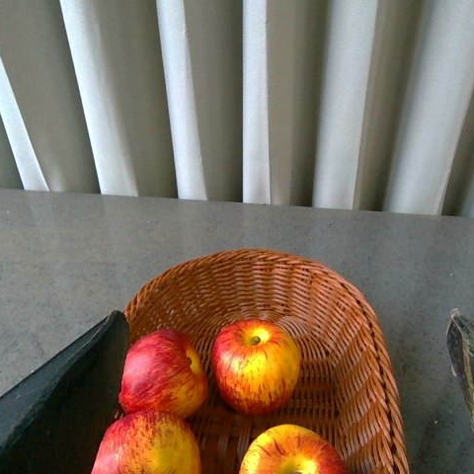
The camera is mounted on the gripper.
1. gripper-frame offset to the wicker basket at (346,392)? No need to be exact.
Right 7 cm, down 20 cm and forward 14 cm
